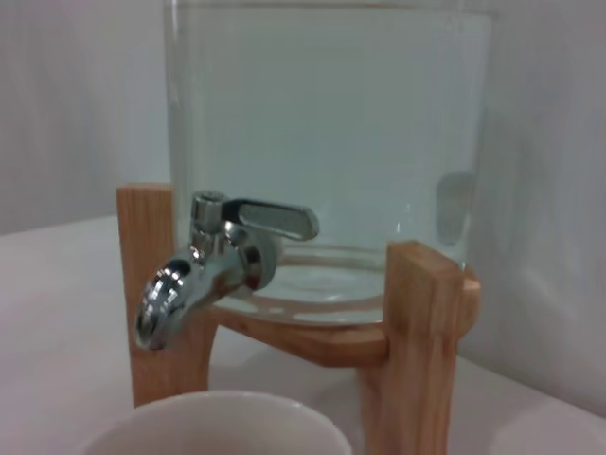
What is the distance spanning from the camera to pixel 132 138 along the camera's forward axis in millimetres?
662

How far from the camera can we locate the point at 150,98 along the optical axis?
623 millimetres

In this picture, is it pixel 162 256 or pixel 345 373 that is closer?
pixel 162 256

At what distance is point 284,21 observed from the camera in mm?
216

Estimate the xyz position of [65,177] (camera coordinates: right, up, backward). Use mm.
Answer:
(-325, 71, -770)

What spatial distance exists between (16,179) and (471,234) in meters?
0.70

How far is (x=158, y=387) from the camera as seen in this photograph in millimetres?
351

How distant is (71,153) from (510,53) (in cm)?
57.8

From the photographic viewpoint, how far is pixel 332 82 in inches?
9.05

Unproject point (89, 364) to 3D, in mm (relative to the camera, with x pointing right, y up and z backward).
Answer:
(-165, -100, -433)

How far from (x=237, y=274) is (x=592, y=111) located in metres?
0.24

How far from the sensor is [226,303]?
0.28 m

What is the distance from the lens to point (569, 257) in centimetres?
37.3

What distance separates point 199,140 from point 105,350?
276mm

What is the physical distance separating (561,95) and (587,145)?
3.4cm

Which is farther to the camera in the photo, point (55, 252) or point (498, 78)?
point (55, 252)

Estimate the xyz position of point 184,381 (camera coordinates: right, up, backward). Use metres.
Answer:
(-0.077, -0.092, -0.352)

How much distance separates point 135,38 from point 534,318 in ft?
1.56

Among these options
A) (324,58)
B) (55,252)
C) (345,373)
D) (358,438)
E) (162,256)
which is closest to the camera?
(324,58)

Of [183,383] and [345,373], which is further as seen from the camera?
[345,373]

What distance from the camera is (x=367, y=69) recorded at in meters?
0.23

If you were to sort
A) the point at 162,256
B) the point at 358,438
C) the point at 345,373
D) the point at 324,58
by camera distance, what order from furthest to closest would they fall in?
the point at 345,373, the point at 358,438, the point at 162,256, the point at 324,58

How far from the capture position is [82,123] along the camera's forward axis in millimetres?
712
